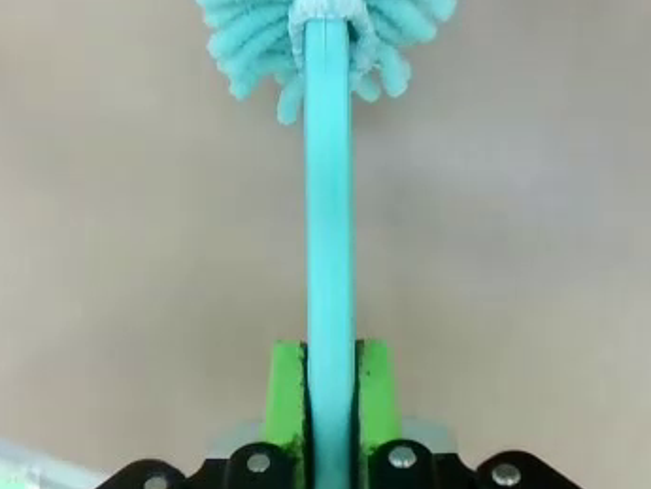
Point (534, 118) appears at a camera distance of 33.5cm.
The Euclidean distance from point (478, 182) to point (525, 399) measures 11.9cm.
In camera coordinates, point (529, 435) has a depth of 35.3cm.
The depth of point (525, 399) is 35.1cm.
